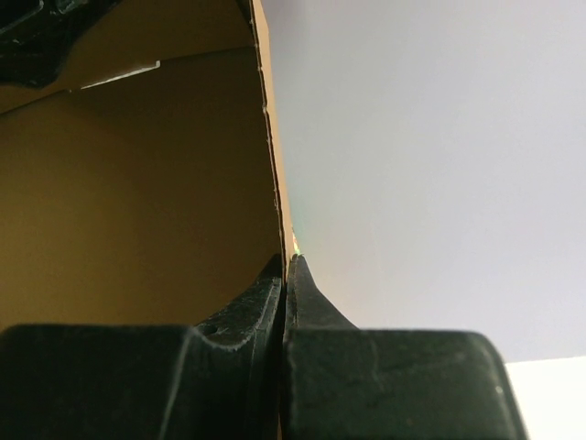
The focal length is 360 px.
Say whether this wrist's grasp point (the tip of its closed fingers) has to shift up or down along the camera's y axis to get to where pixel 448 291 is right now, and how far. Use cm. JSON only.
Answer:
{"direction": "down", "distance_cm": 12.9}

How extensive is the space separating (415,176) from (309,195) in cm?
19.3

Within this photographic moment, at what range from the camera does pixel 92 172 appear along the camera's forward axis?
195mm

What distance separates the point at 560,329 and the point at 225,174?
795mm

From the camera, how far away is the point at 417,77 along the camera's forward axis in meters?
0.574

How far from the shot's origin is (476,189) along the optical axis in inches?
24.82

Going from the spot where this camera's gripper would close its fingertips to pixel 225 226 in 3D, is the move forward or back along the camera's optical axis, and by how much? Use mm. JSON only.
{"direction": "forward", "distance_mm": 31}

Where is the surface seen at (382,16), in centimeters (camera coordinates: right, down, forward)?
(12.6, -30.8, 54.6)

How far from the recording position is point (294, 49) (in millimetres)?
578

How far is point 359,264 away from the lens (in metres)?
0.714

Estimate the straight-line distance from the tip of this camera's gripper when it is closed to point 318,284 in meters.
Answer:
0.607

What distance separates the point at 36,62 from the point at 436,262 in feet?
2.217

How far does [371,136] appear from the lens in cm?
61.9

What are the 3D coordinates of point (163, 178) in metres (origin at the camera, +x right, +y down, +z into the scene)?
(-0.071, -0.021, 0.188)

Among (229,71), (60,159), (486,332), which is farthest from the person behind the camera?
(486,332)

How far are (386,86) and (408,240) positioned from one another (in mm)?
283

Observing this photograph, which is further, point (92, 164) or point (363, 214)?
point (363, 214)

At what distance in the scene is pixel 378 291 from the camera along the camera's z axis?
73.2 centimetres

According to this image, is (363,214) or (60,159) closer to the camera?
(60,159)

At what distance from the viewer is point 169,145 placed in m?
0.188

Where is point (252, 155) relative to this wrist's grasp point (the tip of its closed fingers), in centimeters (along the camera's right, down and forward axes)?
(-1.8, -5.0, 3.1)

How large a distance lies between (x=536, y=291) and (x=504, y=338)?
125 mm

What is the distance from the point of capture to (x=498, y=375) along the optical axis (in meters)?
0.032

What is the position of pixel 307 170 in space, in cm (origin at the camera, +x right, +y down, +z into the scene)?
(1.3, -8.5, 65.5)

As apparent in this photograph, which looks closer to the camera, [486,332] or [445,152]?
[445,152]

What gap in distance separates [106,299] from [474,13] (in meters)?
0.605

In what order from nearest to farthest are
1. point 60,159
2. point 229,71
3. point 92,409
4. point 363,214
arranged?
point 92,409, point 229,71, point 60,159, point 363,214
